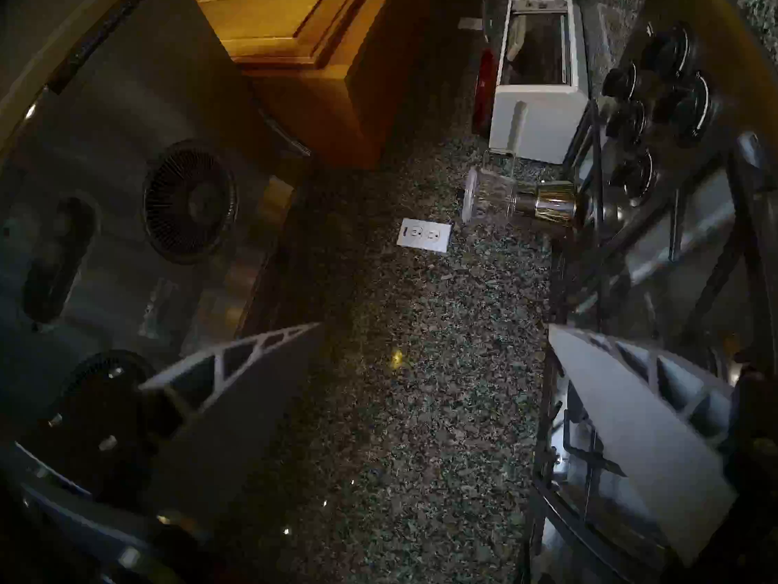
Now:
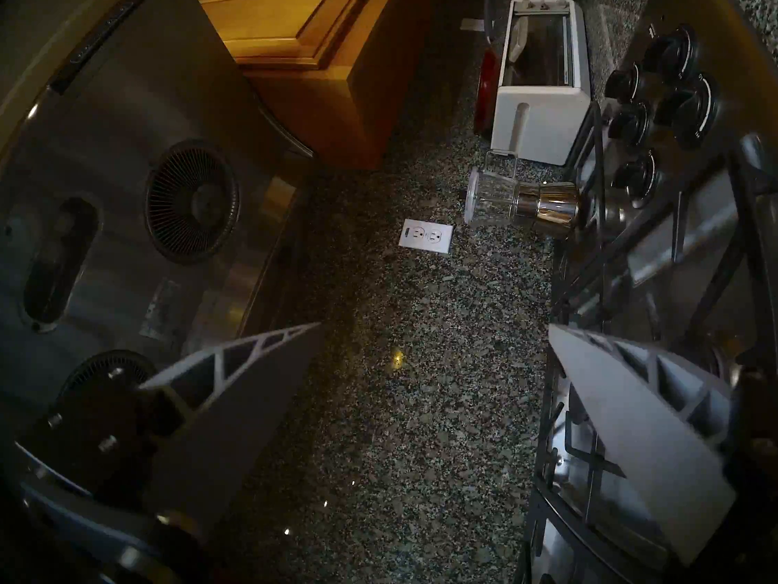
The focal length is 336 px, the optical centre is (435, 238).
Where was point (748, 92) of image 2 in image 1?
[746, 90]
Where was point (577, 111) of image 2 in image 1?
[575, 109]
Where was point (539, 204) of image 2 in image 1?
[538, 203]
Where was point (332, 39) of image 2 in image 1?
[330, 39]
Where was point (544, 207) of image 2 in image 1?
[542, 206]
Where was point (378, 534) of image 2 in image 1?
[377, 533]
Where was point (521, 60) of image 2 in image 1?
[519, 59]
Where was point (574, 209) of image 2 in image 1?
[572, 207]
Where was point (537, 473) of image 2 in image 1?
[536, 472]
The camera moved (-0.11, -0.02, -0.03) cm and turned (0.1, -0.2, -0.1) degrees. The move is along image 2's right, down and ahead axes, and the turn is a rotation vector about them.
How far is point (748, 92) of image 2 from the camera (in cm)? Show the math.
Match in image 1: (746, 90)
Lens distortion: too large to triangulate
Estimated depth ≈ 18.7 cm
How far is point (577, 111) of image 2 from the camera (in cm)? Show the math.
Match in image 1: (575, 109)
Lens distortion: small
With the camera's turn undone = (575, 109) rotated by (-0.1, 0.2, 0.1) degrees = (577, 110)
Parallax in y = 110 - 111 = -1 px, too small to triangulate
Estimated depth ≈ 64.7 cm
